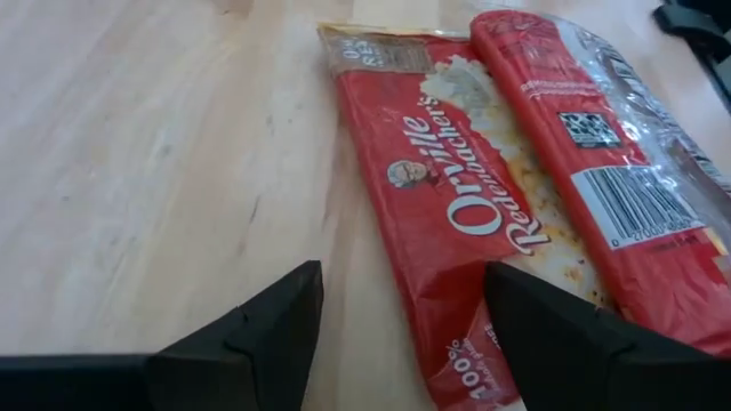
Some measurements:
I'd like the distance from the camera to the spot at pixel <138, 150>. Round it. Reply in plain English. It's about 0.11 m away.
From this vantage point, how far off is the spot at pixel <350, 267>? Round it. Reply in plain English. Somewhere near 0.11 m.
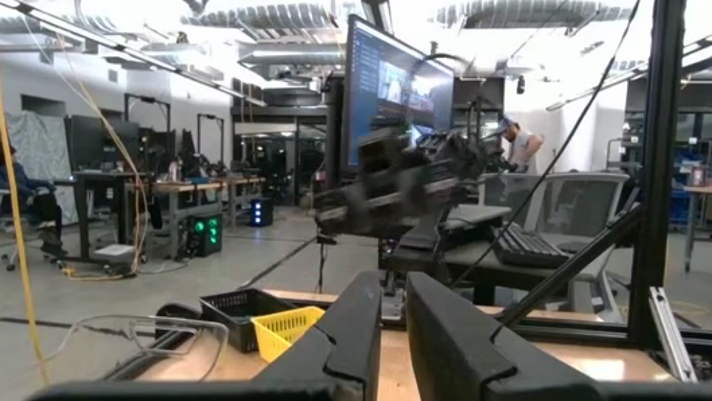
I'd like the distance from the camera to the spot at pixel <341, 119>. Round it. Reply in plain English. It's about 1.23 m away.
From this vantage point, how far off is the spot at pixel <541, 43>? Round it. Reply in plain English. Somewhere near 5.37 m.
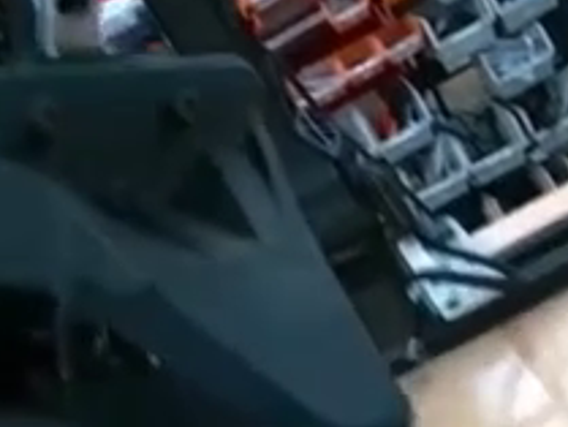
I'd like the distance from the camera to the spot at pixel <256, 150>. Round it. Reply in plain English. It's about 0.15 m away.
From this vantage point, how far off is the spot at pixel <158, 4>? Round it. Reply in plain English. Somewhere near 0.51 m.
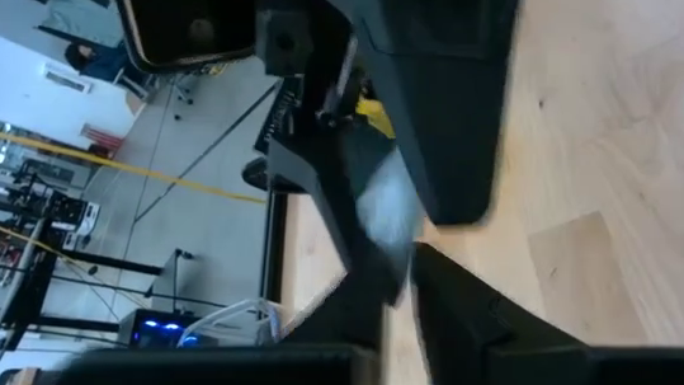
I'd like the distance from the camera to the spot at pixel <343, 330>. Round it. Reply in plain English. It's about 0.06 m away.
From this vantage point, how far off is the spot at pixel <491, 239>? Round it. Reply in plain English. Somewhere near 0.29 m.
